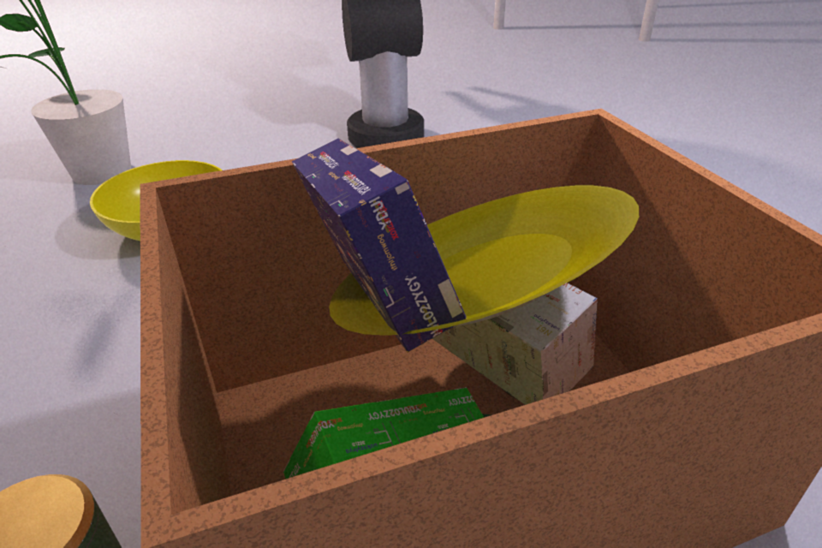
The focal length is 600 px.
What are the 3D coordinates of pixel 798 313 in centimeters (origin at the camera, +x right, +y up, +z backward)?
(25.2, -2.6, -38.7)

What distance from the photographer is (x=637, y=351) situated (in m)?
0.560

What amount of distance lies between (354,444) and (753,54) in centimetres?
148.4

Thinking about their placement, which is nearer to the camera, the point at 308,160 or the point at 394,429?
the point at 394,429

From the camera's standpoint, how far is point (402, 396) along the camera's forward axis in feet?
1.827

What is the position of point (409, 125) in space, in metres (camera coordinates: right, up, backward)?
(-0.002, 0.249, -0.999)

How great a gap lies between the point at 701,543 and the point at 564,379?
5.54 inches

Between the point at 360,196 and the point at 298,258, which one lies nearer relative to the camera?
the point at 360,196

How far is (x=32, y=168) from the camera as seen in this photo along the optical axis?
967 mm

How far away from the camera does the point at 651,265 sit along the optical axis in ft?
1.689

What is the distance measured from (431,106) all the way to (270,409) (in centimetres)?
78.3

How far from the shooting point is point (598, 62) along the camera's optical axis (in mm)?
1371

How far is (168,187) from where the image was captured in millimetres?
438

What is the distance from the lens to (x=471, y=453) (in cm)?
25.1

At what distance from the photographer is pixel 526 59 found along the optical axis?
4.594 feet

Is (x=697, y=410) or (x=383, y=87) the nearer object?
(x=697, y=410)

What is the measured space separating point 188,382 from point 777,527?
0.438 m

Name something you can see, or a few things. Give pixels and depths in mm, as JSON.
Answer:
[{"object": "plate", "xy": [510, 252], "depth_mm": 424}]
